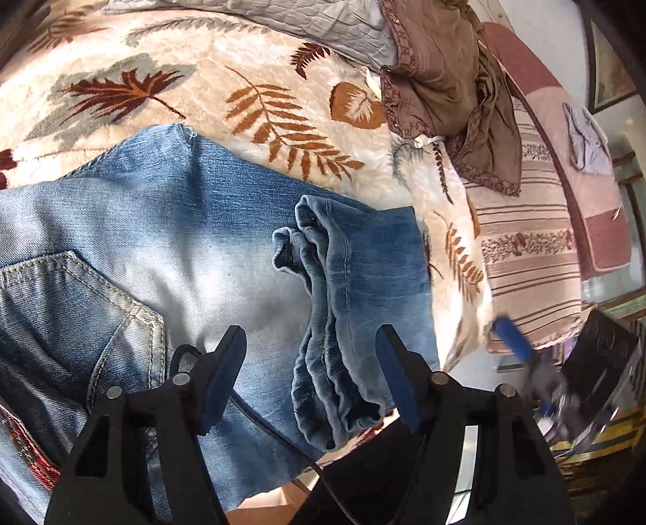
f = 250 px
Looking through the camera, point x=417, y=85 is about 0.32 metres away.
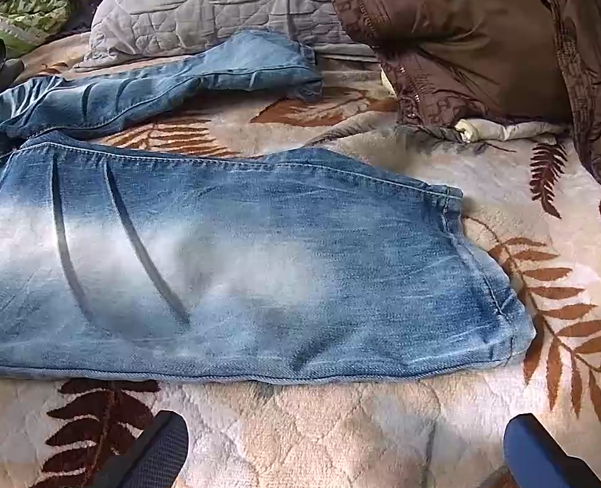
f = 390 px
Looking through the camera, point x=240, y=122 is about 0.38 metres away.
